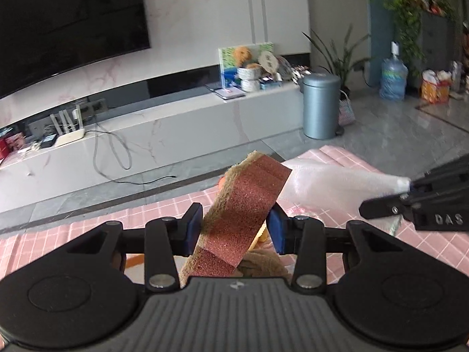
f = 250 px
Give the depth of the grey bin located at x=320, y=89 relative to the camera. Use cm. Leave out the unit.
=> 144.8
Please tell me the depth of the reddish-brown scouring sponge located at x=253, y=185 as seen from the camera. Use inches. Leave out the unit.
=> 5.4
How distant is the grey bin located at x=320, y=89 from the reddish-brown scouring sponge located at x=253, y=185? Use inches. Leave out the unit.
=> 57.1
